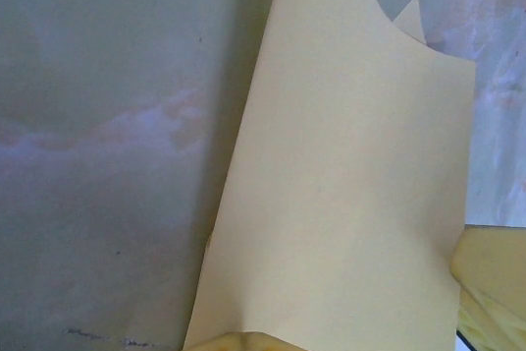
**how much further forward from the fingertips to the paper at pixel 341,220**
0.025 m

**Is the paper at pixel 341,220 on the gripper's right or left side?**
right

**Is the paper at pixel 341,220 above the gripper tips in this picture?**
yes

